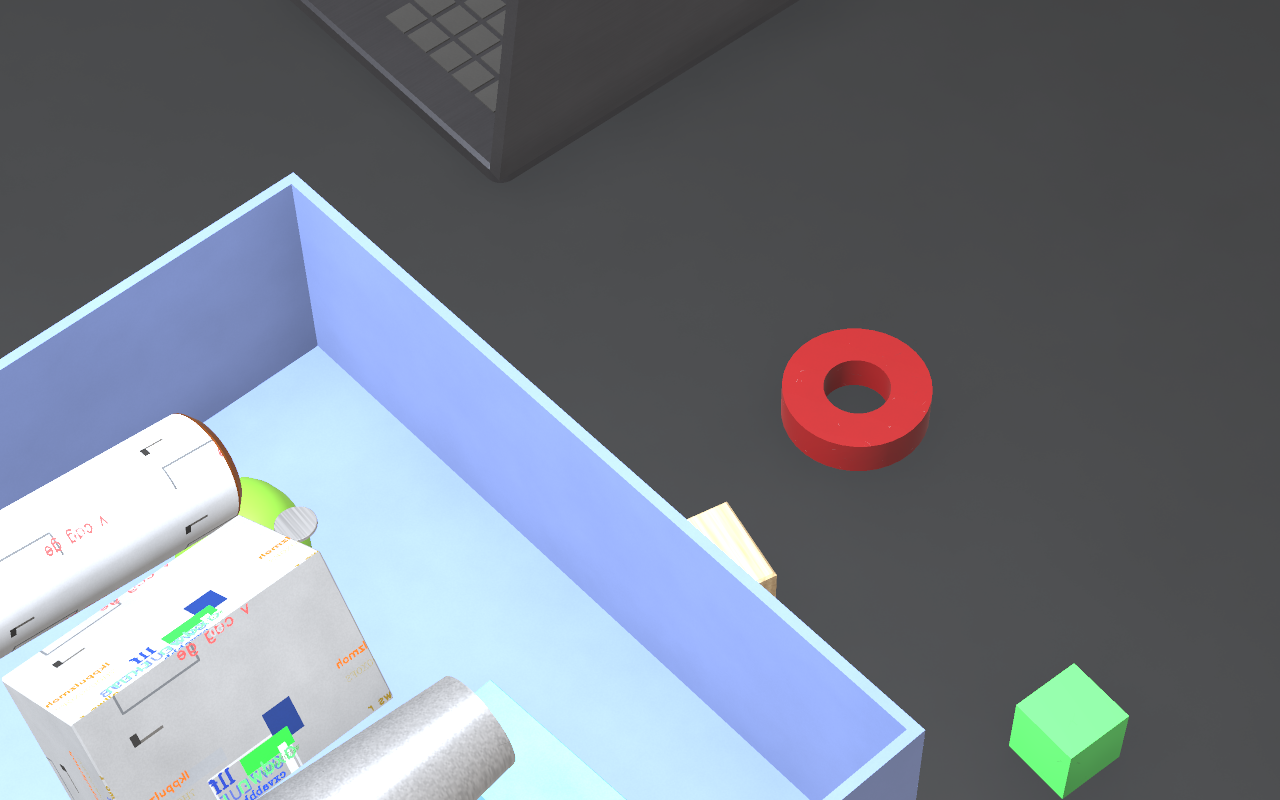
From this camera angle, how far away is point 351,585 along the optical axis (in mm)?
1276

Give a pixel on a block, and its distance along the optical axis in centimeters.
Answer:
[1068,730], 118.9 centimeters

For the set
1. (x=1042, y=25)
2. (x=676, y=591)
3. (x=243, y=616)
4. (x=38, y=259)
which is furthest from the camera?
(x=1042, y=25)

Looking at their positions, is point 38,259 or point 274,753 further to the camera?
point 38,259

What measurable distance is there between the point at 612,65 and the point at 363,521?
27.6 cm

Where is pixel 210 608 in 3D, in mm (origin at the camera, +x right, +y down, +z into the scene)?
(-170, 82, 1105)

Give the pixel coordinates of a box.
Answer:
(203, 676)

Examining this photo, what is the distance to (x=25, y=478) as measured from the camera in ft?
4.15

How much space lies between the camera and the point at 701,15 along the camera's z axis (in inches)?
56.60

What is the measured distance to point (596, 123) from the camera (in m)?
1.45

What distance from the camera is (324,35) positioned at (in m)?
1.50

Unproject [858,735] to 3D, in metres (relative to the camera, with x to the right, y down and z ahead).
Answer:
(0.088, 0.135, 1.129)

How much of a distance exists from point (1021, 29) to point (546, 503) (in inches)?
16.70

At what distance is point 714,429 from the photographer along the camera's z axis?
1.33m

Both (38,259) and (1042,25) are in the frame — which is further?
(1042,25)

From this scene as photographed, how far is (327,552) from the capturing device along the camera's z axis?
1.29 meters

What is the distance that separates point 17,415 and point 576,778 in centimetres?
29.8

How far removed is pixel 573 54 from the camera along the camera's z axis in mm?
1372

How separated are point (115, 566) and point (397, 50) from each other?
412 mm
